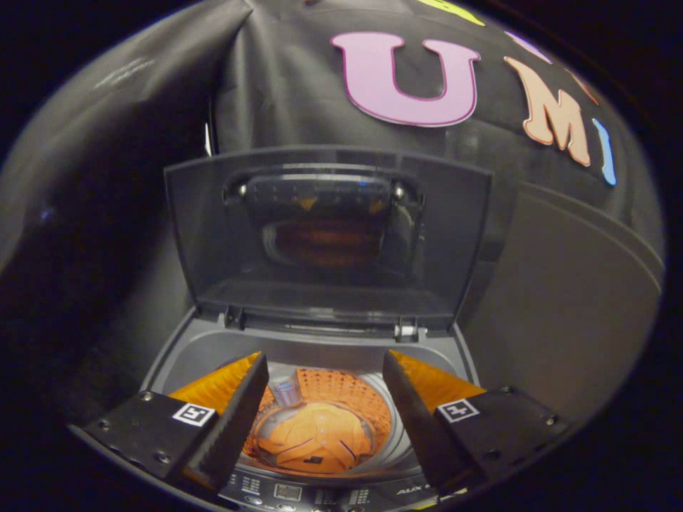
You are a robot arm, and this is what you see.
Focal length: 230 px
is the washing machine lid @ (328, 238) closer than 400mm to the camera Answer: Yes
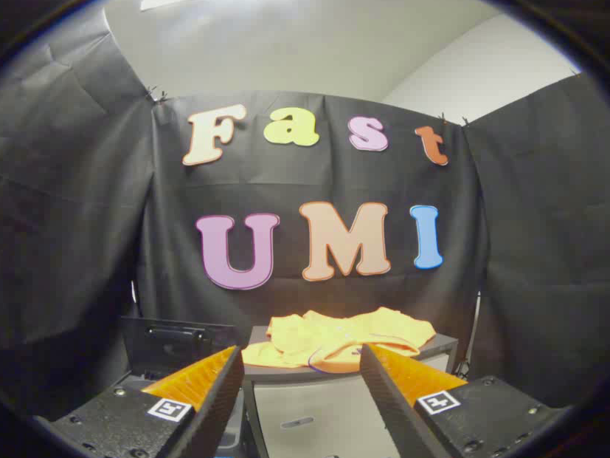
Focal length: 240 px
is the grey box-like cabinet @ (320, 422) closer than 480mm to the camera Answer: Yes
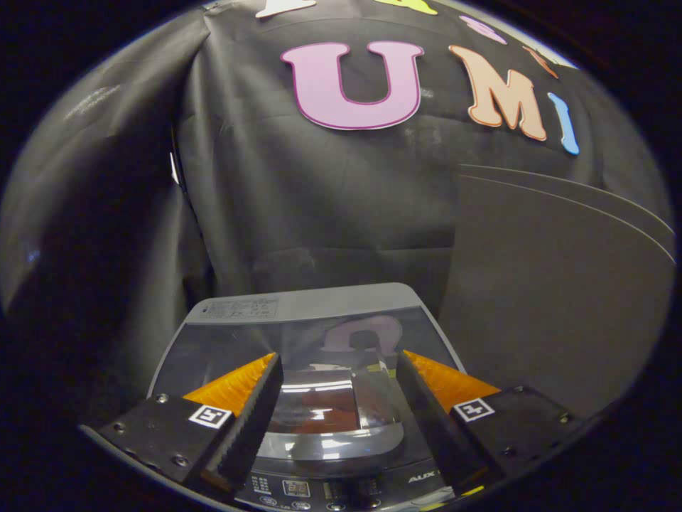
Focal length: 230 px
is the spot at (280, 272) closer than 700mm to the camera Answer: Yes
